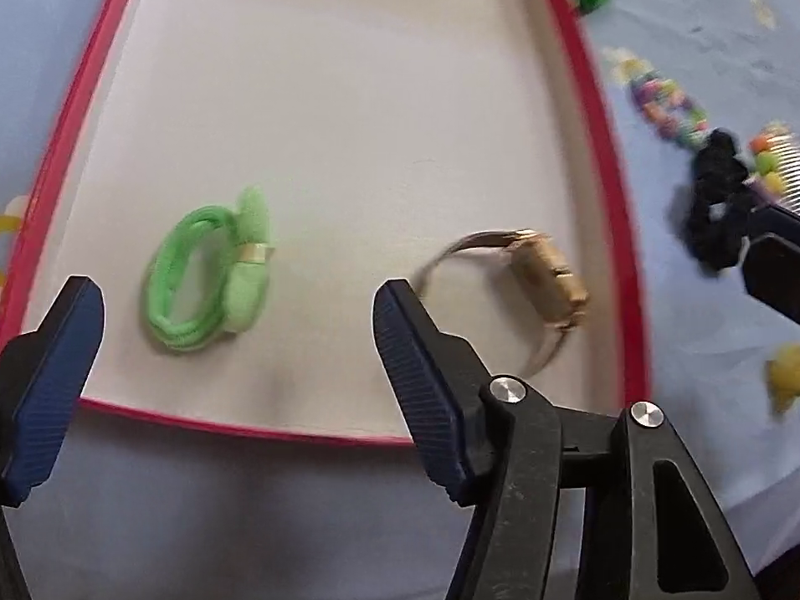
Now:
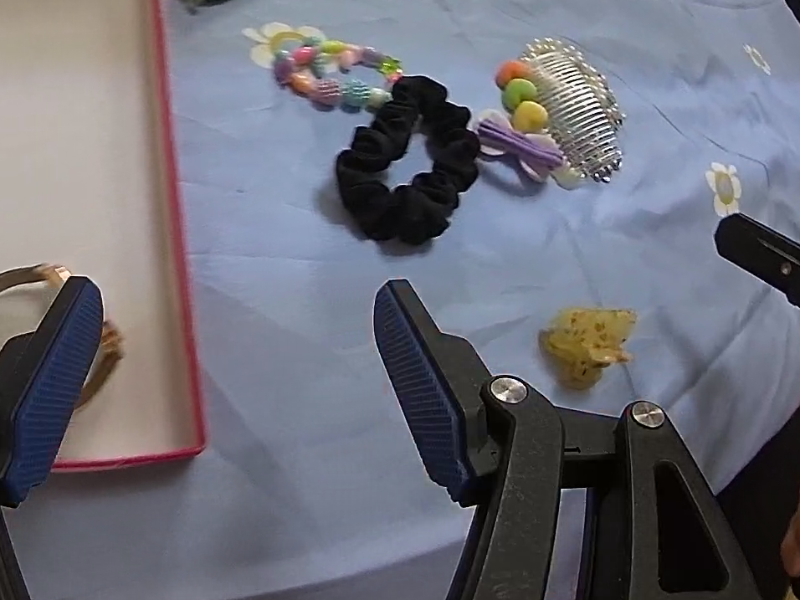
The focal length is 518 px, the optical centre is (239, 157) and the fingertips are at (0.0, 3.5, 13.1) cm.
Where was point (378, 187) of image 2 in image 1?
[707, 217]
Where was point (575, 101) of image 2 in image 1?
[798, 184]
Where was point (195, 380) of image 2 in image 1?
[644, 360]
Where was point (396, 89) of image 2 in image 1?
[712, 138]
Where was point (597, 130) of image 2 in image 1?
out of view
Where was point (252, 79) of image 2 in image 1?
[616, 95]
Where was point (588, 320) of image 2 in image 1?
out of view
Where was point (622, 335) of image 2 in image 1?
out of view
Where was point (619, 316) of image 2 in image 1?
out of view
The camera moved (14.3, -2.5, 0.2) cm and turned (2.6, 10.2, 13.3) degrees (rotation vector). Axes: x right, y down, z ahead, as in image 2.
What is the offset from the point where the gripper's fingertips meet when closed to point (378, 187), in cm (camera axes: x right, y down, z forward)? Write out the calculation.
In image 1: (707, 217)
Lens distortion: too large to triangulate
Depth by eye: about 20.8 cm
Right of the camera = (x - centre x) * depth / focal length = (378 - 239) * 20.8 / 518 = 5.6 cm
Down from the camera = (y - centre y) * depth / focal length = (187 - 157) * 20.8 / 518 = 1.2 cm
From the fingertips = (right, down, depth) - fingertips = (5.6, 1.2, 20.8) - (0.0, 3.5, 13.1) = (5.6, -2.3, 7.7) cm
Would the fingertips close on that exact spot? no
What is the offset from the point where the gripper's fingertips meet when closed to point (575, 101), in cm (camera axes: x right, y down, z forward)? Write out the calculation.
In image 1: (798, 184)
Lens distortion: too large to triangulate
Depth by eye: about 25.3 cm
Right of the camera: about 19.5 cm
Down from the camera: about -3.2 cm
From the fingertips = (right, down, depth) - fingertips = (19.5, -3.2, 25.3) - (0.0, 3.5, 13.1) = (19.5, -6.7, 12.2) cm
Would the fingertips close on that exact spot? no
